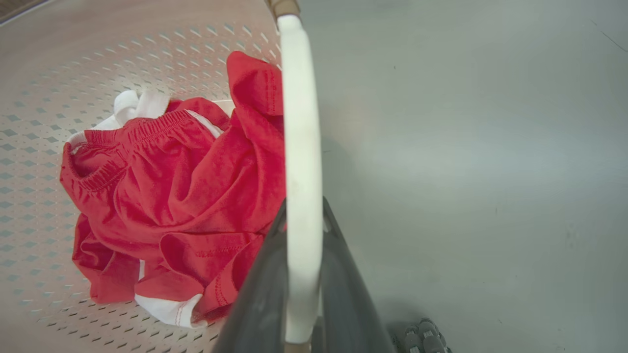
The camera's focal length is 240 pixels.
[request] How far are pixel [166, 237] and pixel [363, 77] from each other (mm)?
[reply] 273 mm.
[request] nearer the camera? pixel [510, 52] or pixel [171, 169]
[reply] Pixel [171, 169].
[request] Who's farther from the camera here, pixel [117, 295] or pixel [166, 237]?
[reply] Pixel [117, 295].
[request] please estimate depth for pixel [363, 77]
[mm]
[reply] 298 mm.
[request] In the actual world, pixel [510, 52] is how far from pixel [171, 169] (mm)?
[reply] 383 mm.
